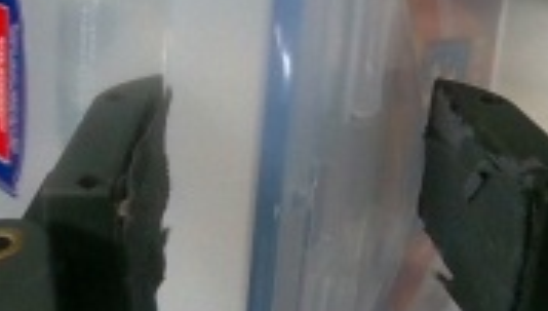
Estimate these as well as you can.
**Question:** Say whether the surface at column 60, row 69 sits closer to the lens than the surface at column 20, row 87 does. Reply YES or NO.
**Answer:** YES

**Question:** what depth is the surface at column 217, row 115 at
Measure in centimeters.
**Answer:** 8.8 cm

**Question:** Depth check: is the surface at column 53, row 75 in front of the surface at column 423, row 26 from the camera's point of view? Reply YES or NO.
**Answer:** NO

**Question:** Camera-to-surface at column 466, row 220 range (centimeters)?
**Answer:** 8.8 cm

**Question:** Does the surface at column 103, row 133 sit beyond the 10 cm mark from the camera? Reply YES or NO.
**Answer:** NO

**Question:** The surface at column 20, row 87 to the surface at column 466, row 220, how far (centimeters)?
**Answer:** 12.1 cm

